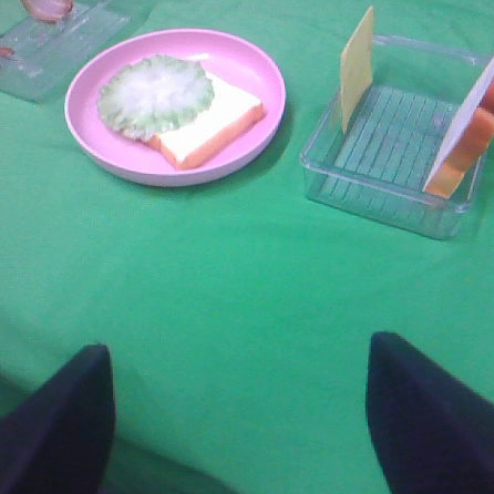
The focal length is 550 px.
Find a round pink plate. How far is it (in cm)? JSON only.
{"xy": [224, 54], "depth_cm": 58.1}
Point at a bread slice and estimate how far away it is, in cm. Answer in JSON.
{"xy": [189, 145], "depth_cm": 48.5}
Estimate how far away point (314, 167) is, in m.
0.442
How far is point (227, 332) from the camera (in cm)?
39.7
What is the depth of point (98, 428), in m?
0.107
